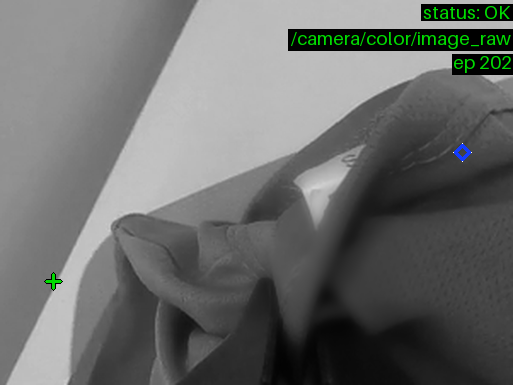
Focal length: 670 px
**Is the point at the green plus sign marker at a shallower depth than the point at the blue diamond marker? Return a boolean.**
False

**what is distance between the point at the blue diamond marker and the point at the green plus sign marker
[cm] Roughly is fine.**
52

